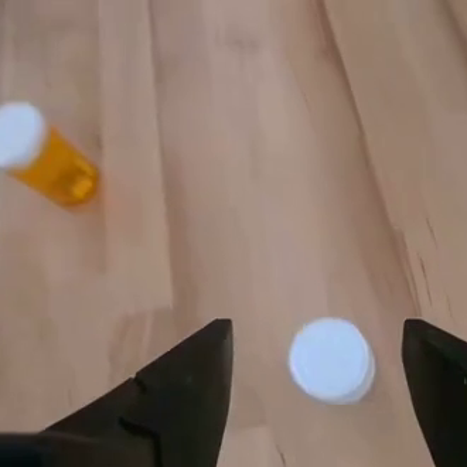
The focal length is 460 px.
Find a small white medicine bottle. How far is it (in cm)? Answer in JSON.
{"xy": [330, 358], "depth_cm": 18.3}
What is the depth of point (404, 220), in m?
0.267
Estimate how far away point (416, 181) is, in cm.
27.3
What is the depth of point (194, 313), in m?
0.276
